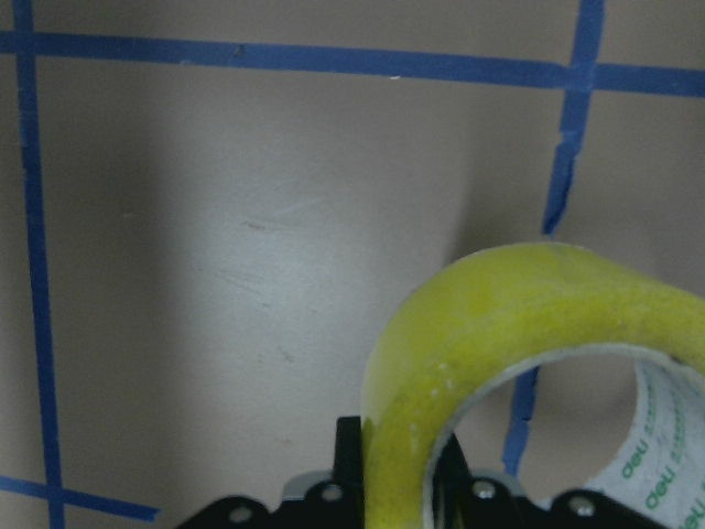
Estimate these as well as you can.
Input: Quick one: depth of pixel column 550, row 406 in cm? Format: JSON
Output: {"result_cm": 22.7}
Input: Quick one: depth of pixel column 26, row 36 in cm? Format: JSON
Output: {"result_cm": 22.8}
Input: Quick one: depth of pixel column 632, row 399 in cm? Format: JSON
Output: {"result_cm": 22.0}
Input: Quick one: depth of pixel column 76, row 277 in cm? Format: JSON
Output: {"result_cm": 25.2}
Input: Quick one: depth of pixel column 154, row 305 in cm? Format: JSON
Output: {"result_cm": 24.8}
